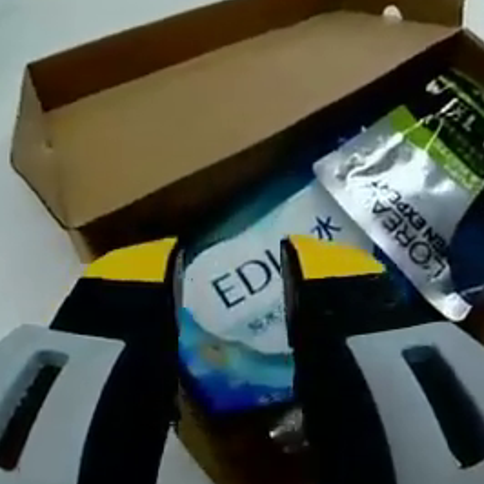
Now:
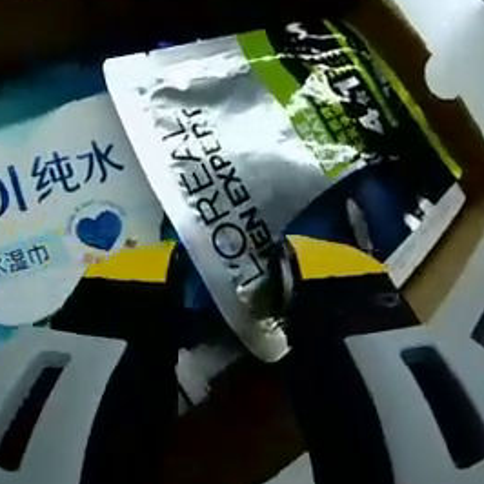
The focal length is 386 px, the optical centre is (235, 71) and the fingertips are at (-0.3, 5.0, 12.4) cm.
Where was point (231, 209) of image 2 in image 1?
[417, 233]
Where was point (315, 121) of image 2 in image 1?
[453, 158]
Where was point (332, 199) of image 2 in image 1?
[476, 207]
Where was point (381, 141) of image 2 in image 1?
out of view
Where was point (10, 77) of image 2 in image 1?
[244, 193]
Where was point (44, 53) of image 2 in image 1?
[267, 171]
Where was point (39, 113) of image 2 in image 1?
[273, 210]
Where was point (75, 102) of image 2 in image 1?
[295, 196]
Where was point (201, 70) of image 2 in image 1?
[372, 150]
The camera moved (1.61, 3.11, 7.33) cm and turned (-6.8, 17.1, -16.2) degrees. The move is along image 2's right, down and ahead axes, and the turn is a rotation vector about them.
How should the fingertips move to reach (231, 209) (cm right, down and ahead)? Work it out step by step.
Match in image 1: (417, 233)
Lens distortion: too large to triangulate
Depth by eye: about 12.4 cm
Right of the camera: about -0.1 cm
Down from the camera: about 4.6 cm
From the fingertips = (right, down, depth) - fingertips = (-0.1, 4.6, 12.4) - (-0.3, 5.0, 12.4) = (0.2, -0.4, 0.0) cm
Would closing now pinch that exact spot? yes
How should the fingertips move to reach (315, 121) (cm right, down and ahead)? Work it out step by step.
Match in image 1: (453, 158)
Lens distortion: too large to triangulate
Depth by eye: about 16.4 cm
Right of the camera = (x - centre x) * depth / focal length = (315 - 235) * 16.4 / 386 = 3.4 cm
Down from the camera = (y - centre y) * depth / focal length = (121 - 71) * 16.4 / 386 = 2.1 cm
From the fingertips = (right, down, depth) - fingertips = (3.4, 2.1, 16.4) - (-0.3, 5.0, 12.4) = (3.7, -2.9, 4.0) cm
Would closing now pinch that exact spot? no
